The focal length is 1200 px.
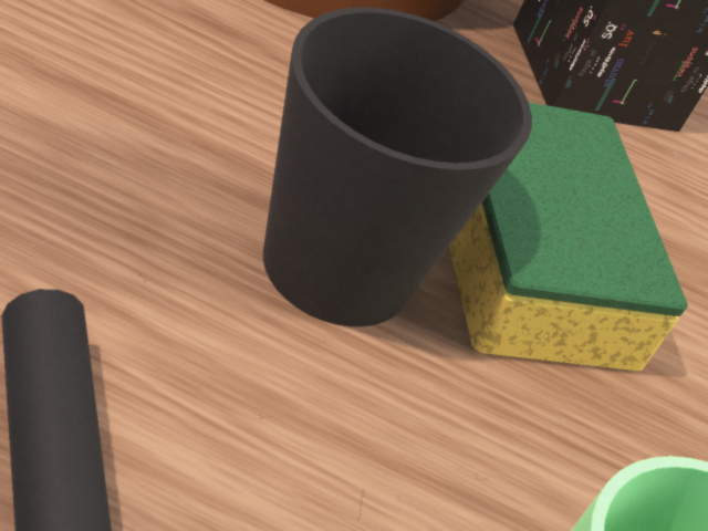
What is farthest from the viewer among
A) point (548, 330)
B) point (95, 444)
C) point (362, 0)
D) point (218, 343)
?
point (362, 0)

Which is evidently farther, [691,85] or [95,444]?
[691,85]

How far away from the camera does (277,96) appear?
500 millimetres

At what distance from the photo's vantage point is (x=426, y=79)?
16.48 inches

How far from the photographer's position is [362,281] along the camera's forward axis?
39.8 cm

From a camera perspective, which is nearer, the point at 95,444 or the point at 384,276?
the point at 95,444

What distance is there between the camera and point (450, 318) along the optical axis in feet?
1.437

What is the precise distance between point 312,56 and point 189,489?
145 mm

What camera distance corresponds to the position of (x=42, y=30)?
1.589 feet

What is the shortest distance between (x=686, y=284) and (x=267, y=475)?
0.704ft

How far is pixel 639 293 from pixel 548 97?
16.1 cm

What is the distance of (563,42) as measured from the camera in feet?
1.787

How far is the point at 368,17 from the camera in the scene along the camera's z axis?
403mm

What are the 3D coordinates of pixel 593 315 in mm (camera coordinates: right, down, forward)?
(84, 18, 419)

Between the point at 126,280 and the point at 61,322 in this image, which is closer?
the point at 61,322

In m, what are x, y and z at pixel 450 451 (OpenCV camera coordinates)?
(0.032, 0.061, 0.394)

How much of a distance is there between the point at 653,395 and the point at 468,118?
0.406 ft

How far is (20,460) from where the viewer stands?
12.65 inches

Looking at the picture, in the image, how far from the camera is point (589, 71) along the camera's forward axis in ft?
1.761

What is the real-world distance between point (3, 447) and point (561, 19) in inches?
12.86

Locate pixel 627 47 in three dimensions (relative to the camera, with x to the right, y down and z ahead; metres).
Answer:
(0.121, -0.096, 0.530)

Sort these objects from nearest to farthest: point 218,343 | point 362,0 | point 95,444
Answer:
point 95,444 → point 218,343 → point 362,0

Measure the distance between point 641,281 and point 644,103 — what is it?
159 millimetres
